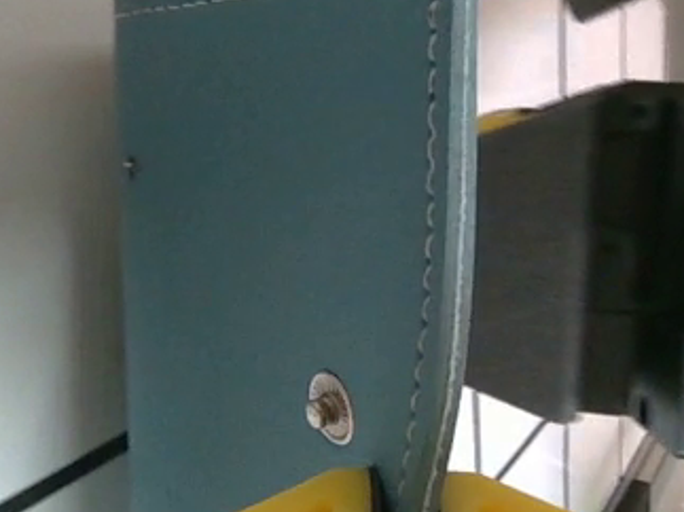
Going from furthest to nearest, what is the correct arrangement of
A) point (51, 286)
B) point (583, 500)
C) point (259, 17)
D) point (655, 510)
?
point (655, 510) > point (583, 500) > point (51, 286) > point (259, 17)

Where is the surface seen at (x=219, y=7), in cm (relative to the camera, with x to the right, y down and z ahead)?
(-1.7, -3.4, 11.4)

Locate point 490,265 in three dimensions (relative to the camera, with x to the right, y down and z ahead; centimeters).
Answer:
(2.7, 0.2, 15.0)

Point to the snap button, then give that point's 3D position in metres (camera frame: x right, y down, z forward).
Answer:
(331, 411), at (-0.001, 0.018, 0.100)

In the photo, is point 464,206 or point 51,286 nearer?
point 464,206

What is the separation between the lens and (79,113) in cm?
14.6

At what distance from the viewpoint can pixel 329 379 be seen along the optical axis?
99 mm

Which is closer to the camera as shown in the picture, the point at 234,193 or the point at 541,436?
the point at 234,193

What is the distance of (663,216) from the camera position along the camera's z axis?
0.151m

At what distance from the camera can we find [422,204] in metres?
0.084

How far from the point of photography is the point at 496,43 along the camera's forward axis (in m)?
0.291

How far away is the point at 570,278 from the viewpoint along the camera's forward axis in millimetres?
148

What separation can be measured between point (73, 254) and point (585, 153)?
91mm

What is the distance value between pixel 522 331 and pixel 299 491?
0.076m

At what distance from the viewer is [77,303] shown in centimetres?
15.0

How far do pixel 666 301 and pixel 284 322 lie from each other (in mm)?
82

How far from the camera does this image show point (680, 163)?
149 millimetres

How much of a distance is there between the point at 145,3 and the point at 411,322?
7.3 centimetres
